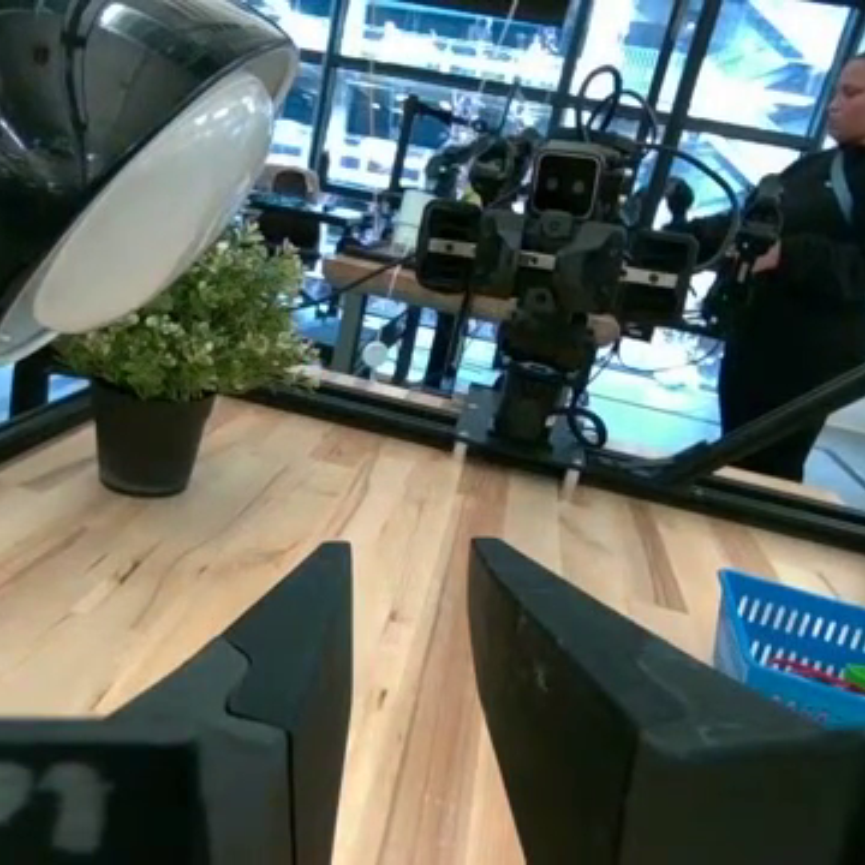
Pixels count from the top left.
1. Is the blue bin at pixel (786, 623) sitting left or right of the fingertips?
Right
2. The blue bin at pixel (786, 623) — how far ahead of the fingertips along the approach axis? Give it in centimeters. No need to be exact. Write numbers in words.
Thirty centimetres
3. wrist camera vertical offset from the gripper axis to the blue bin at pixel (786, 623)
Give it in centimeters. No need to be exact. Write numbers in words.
Twenty-one centimetres down
